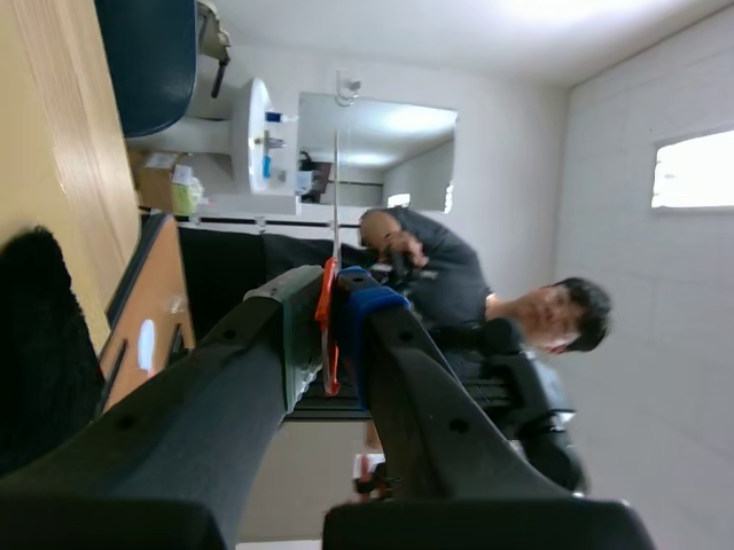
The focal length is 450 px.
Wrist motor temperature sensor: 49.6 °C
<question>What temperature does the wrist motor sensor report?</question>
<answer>The wrist motor sensor reports 49.6 °C.</answer>
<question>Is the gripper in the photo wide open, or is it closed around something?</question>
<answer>The gripper is closed around an object.</answer>
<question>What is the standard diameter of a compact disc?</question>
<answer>12 centimetres</answer>
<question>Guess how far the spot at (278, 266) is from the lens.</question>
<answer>3.7 feet.</answer>
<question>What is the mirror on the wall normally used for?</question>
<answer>Viewing one's reflection</answer>
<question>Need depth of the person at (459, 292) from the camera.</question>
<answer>3.8 feet.</answer>
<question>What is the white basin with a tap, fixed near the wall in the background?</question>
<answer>A sink</answer>
